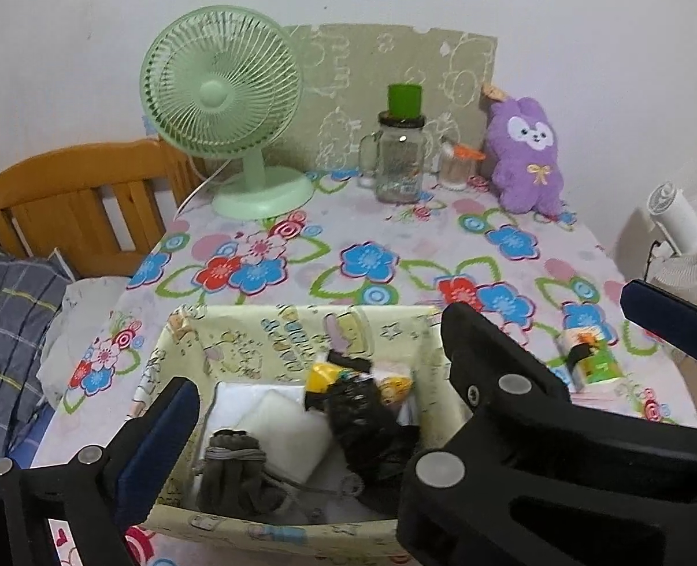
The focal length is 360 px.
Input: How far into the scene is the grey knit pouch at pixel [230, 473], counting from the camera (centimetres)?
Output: 18.4
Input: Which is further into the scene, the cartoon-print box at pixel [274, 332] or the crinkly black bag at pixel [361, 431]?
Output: cartoon-print box
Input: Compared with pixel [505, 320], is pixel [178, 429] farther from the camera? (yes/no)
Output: No.
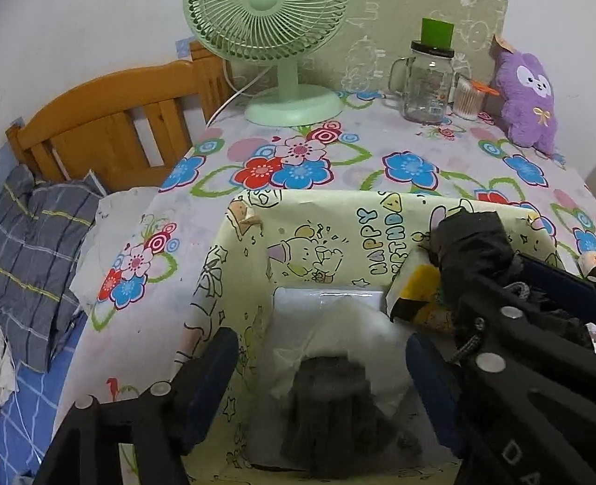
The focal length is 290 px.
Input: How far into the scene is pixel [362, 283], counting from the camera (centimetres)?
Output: 19.3
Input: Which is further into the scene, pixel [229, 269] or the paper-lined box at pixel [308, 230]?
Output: paper-lined box at pixel [308, 230]
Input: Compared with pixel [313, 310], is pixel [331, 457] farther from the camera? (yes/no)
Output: No.
